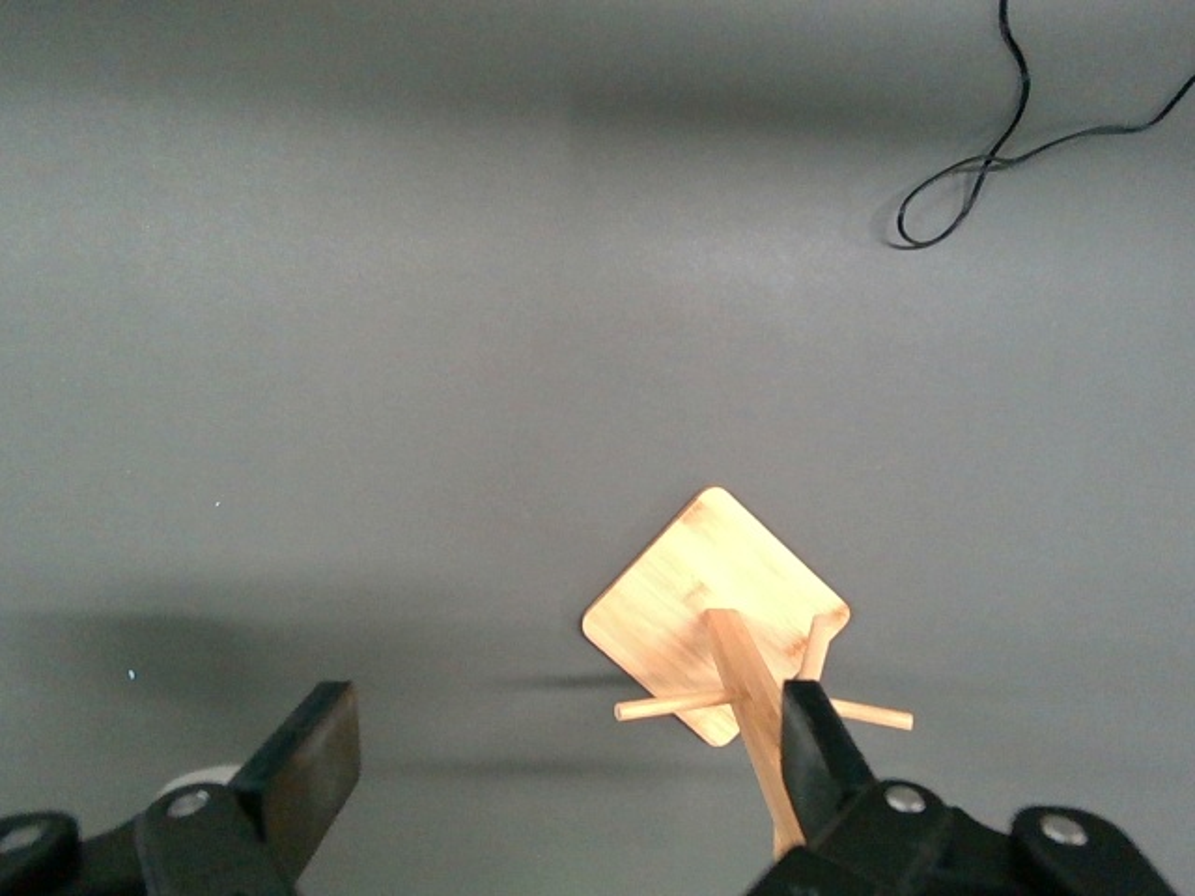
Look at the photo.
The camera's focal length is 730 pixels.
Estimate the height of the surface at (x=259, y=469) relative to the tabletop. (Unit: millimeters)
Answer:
0
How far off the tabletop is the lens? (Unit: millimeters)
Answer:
574
